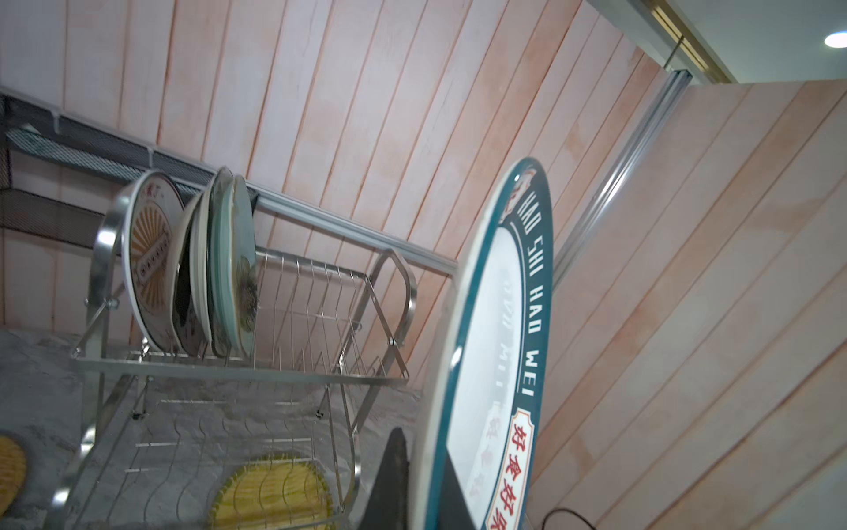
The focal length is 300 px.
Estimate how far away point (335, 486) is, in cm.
55.4
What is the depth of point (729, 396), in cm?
49.2
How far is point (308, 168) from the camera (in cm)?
59.2
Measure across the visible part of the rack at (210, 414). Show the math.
Actual size ~ 33.8 cm
Opposite edges: (72, 357), (366, 418)
Apparent size = sqrt((366 - 72)**2 + (418 - 357)**2) = 300 px
